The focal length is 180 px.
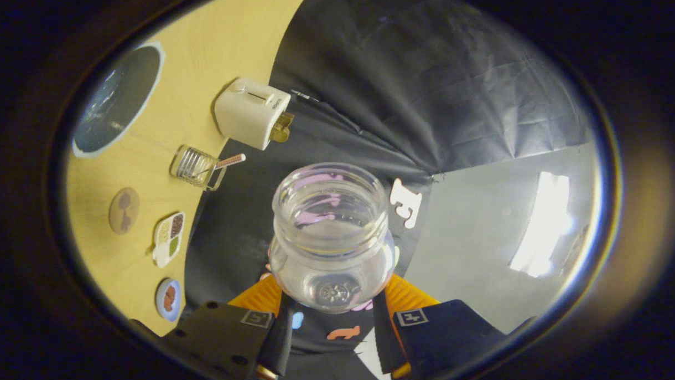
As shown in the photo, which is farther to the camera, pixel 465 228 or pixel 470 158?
pixel 465 228

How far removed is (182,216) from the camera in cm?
34.2

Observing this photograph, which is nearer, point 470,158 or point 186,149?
point 186,149

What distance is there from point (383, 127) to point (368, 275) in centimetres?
109.3

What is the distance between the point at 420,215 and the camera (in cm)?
128.6

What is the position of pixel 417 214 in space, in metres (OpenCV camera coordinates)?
(0.604, 0.209, 1.265)

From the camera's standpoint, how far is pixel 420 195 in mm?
1304

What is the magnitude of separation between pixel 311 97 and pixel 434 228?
1405 mm

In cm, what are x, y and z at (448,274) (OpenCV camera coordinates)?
(91.6, 78.6, 113.0)

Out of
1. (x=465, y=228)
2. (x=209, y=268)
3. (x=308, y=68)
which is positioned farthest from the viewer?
(x=465, y=228)

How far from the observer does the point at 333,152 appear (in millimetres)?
988

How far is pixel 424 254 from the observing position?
1.257m

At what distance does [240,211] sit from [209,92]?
0.586 m

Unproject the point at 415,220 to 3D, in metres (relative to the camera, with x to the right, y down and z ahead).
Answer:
(0.585, 0.259, 1.249)

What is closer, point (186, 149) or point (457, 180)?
point (186, 149)

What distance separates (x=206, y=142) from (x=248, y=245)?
20.75 inches

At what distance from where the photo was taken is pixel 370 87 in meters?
0.770

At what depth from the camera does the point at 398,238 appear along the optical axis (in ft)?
3.730

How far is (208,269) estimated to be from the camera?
562mm

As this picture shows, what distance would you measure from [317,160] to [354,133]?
0.329 meters

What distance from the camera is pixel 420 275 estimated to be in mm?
1206

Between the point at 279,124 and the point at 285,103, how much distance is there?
8.2 cm

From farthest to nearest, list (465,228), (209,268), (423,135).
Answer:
(465,228) > (423,135) > (209,268)
